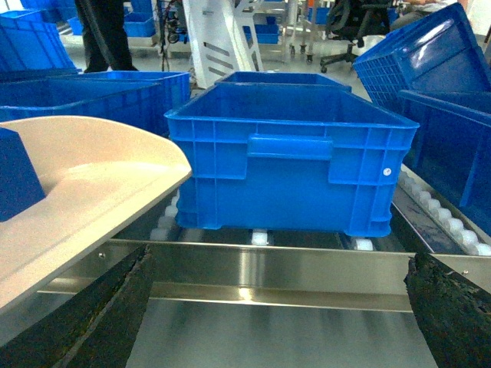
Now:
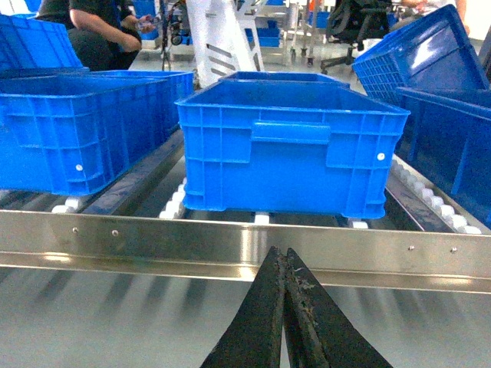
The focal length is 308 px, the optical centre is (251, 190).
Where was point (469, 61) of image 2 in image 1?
[475, 62]
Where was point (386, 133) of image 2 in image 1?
[393, 147]
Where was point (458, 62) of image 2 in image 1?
[464, 63]
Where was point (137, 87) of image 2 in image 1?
[128, 93]
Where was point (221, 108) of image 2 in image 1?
[214, 122]
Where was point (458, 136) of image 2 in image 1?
[467, 145]
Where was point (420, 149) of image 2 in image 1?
[425, 155]
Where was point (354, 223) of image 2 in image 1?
[358, 241]
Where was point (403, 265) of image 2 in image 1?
hidden
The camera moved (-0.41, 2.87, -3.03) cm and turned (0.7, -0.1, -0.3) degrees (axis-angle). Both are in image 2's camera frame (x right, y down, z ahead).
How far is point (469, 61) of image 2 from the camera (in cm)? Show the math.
Same point in image 1: (475, 62)
Lens distortion: small
With the camera's turn undone = (475, 62) rotated by (-0.7, 0.1, 0.3) degrees = (475, 67)
Disparity in x = 475 - 469 = 6 px, too small to triangulate
Estimated depth ~ 80.9 cm
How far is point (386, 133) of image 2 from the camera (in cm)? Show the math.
Same point in image 1: (393, 147)
Lens distortion: small
With the camera's turn undone = (393, 147) rotated by (-0.7, 0.1, 0.3) degrees = (394, 152)
Disparity in y = 152 - 133 = 19 px
Pixels from centre = 152 - 190 = -38 px
Depth = (focal length * move down - pixels from centre * move ahead) / disparity = (308 * 2.87 - (-38) * (-3.03)) / 19 = (883.96 - 115.14) / 19 = 768.82 / 19 = 40.5 cm
